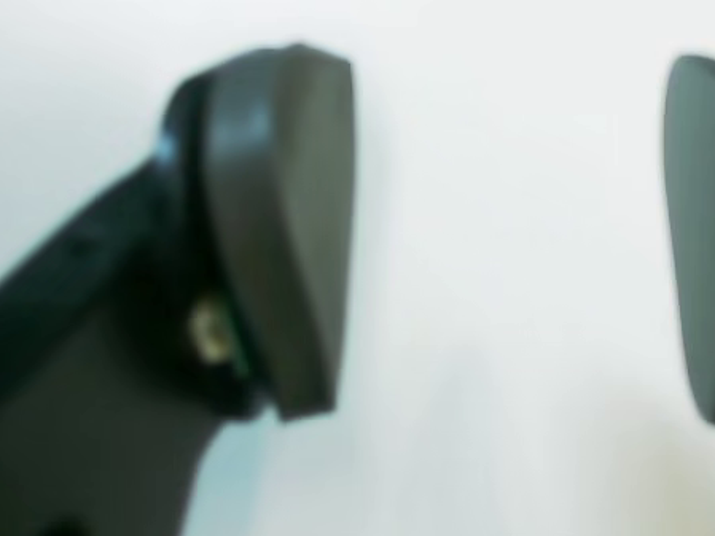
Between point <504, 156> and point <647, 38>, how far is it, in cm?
Around 4.1 cm, point to point.
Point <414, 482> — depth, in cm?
That's 19.4 cm.
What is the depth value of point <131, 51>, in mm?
Looks like 201 mm.
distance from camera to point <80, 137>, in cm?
Its depth is about 20.4 cm.
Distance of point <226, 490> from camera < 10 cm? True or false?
False.
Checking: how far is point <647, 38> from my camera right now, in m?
0.181 m.
